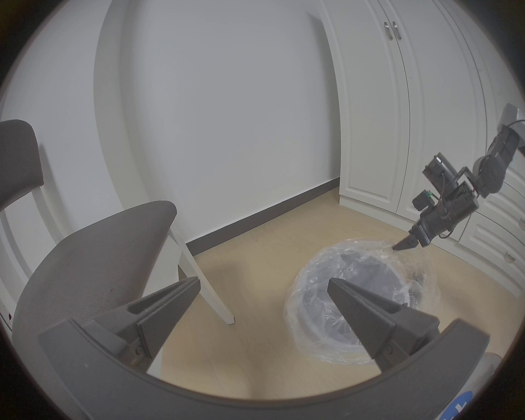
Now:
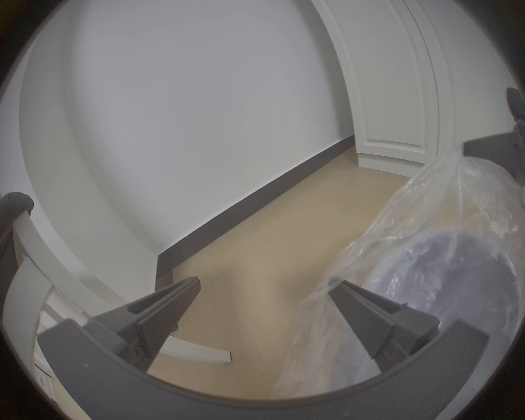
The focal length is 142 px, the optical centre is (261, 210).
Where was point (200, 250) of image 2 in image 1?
[210, 248]
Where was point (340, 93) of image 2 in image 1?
[338, 142]
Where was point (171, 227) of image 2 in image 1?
[193, 227]
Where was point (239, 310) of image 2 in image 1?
[241, 290]
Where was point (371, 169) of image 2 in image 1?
[348, 208]
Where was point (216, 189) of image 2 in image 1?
[233, 205]
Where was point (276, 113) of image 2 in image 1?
[285, 156]
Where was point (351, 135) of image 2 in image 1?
[337, 178]
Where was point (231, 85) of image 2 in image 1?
[258, 132]
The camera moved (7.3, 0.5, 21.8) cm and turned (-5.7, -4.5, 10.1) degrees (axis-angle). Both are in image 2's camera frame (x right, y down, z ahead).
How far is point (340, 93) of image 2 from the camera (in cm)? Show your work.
Match in image 1: (338, 142)
Lens distortion: too large to triangulate
Depth ≈ 71.9 cm
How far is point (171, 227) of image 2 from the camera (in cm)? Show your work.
Match in image 1: (193, 227)
Lens distortion: too large to triangulate
Depth ≈ 49.1 cm
